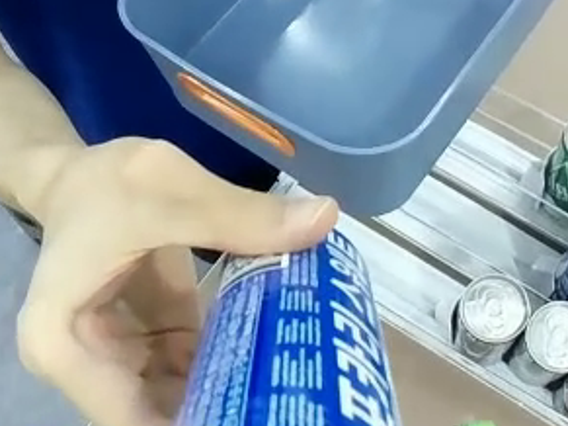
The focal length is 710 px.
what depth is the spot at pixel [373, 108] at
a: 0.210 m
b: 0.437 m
b
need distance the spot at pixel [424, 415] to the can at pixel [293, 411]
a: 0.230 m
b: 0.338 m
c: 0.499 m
c
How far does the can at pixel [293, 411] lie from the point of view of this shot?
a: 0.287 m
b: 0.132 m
b
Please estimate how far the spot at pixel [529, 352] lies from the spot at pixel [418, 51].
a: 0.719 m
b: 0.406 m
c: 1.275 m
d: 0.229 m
d
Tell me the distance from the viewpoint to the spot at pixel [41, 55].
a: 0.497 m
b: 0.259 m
a
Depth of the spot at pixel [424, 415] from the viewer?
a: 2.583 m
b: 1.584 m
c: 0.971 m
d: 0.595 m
d
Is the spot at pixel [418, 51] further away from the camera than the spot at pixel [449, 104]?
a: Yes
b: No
a
